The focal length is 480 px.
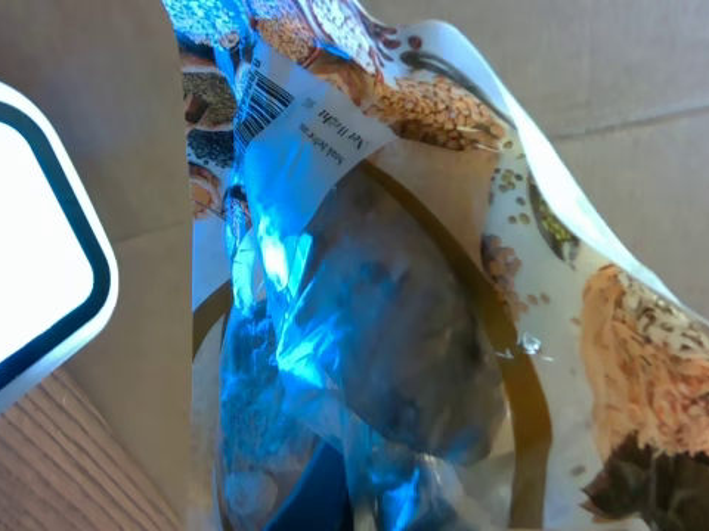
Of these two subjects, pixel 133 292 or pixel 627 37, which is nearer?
pixel 627 37

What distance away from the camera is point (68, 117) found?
0.703 feet

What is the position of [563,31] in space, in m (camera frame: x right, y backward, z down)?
(0.094, -0.211, -0.106)

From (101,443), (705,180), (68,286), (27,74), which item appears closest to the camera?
(68,286)

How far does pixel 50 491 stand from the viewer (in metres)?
0.234

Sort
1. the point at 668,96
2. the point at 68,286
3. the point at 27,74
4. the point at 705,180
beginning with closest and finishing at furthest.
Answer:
the point at 68,286
the point at 27,74
the point at 668,96
the point at 705,180

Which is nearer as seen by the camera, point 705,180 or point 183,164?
point 183,164

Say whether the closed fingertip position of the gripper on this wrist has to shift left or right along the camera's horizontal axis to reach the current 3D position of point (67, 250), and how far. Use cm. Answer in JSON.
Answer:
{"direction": "left", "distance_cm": 9.5}

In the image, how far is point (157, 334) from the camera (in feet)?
0.913

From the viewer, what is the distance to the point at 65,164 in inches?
6.34

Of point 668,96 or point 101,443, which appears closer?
point 668,96

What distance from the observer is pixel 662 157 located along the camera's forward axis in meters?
0.245

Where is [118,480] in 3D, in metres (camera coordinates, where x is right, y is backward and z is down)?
(-0.138, -0.284, 0.126)

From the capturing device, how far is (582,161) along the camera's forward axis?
24.4 cm

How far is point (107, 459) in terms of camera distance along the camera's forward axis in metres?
0.278

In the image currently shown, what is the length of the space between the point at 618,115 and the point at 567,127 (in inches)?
1.00

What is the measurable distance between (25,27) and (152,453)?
0.255 metres

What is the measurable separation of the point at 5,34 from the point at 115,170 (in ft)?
0.214

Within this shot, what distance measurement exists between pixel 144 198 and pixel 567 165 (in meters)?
0.215

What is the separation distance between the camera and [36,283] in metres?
0.146

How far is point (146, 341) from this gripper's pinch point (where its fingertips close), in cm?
22.2

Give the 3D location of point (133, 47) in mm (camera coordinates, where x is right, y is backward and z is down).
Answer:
(-93, -204, -92)

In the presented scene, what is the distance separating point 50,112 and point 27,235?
97 mm

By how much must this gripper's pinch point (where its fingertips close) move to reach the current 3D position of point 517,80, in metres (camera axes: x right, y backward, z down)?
(0.074, -0.126, -0.121)

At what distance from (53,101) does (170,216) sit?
2.71 inches

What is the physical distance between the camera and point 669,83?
0.739 ft

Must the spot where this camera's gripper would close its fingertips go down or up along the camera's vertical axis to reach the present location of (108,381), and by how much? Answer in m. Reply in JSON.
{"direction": "down", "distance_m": 0.036}
